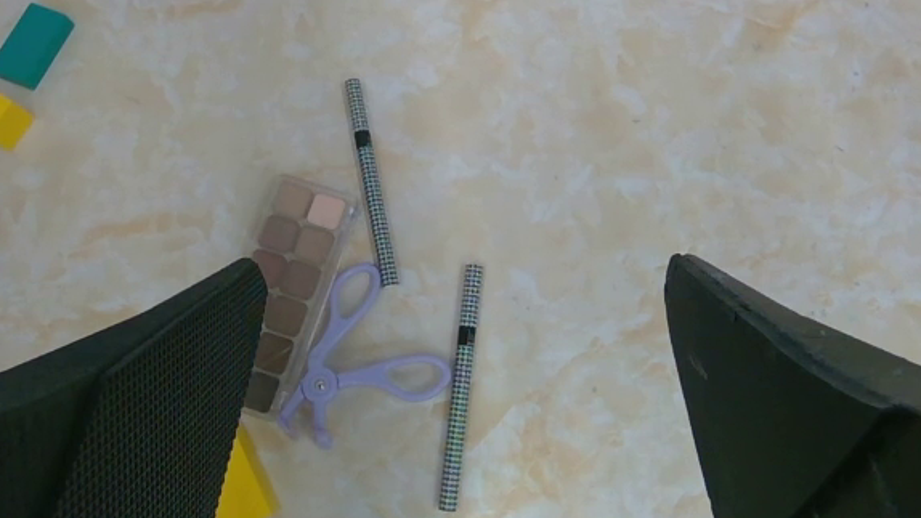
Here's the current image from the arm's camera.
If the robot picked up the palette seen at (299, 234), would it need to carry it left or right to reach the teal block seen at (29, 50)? left
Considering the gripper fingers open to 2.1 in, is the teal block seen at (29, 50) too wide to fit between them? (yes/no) no
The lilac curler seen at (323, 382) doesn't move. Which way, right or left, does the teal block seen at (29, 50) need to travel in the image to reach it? right
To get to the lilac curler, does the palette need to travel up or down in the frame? down
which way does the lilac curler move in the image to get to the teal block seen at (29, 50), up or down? up
